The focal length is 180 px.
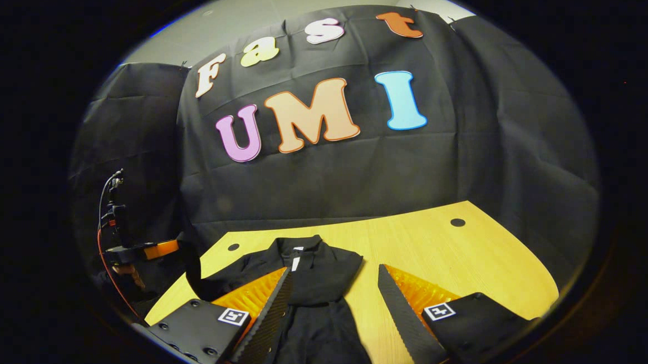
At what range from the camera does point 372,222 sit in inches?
25.36

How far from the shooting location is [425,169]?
67.9 centimetres

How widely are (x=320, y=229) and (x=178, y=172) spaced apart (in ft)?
3.655

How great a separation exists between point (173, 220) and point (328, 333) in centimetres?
120.2

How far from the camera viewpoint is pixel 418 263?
363mm

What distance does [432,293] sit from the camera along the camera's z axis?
0.259 feet

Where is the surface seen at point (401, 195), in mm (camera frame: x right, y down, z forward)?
(328, 55, 733)

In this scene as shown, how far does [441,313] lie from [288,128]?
848mm

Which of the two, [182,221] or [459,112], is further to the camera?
[182,221]

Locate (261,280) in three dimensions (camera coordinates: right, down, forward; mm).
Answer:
(-47, 80, 111)

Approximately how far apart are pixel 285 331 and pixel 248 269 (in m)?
0.293

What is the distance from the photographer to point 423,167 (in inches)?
26.80

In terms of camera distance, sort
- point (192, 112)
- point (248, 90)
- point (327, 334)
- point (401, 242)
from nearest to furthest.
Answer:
point (327, 334) → point (401, 242) → point (248, 90) → point (192, 112)

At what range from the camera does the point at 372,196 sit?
774mm

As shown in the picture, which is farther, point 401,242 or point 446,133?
point 446,133

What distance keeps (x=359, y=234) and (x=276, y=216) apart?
19.63 inches

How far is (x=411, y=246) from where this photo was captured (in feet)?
1.442

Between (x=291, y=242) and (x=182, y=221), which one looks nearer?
(x=291, y=242)

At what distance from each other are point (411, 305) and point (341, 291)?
1.053 ft

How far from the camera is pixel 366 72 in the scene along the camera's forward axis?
2.111ft

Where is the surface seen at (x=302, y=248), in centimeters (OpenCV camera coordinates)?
(-6.8, 23.2, 53.6)

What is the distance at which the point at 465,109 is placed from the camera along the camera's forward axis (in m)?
0.561

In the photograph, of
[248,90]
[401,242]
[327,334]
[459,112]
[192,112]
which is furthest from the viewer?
[192,112]
